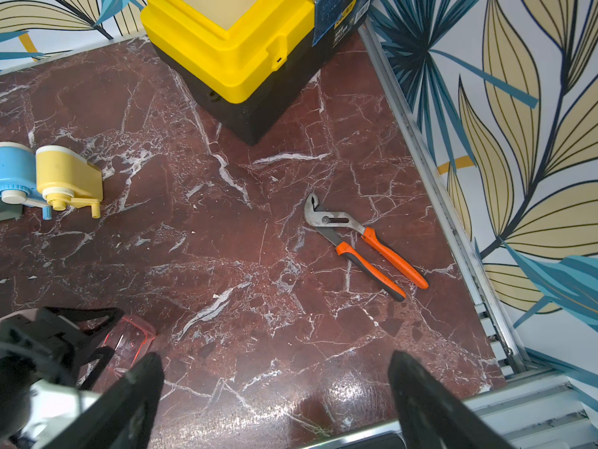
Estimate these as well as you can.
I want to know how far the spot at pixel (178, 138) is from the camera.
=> 0.427 m
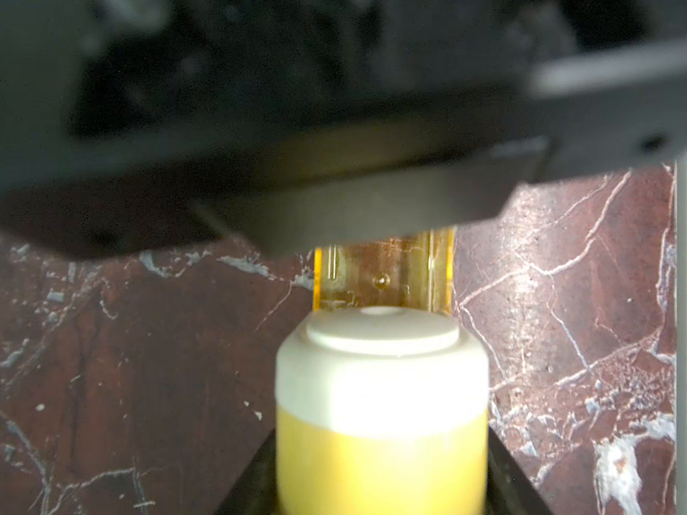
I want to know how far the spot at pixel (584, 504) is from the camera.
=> 0.139 m
